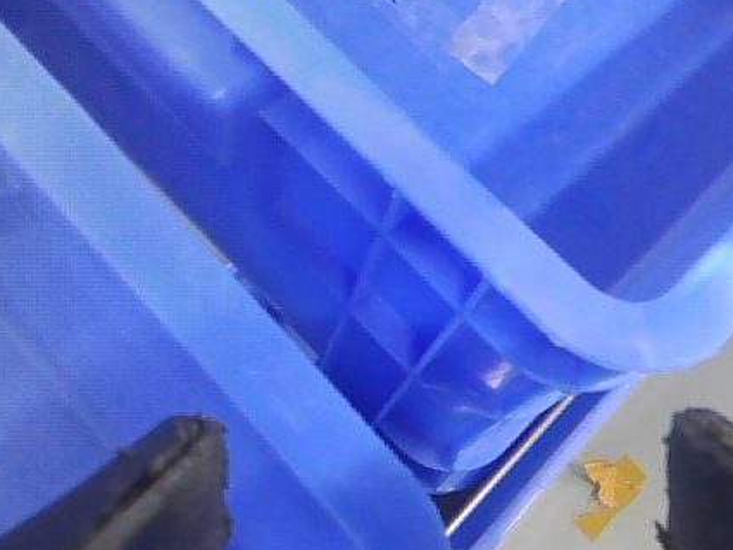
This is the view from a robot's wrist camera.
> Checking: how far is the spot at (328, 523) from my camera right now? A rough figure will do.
Around 165 millimetres.
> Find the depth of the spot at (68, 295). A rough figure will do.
Close to 228 millimetres.
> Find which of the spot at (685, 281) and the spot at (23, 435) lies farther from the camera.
That would be the spot at (23, 435).
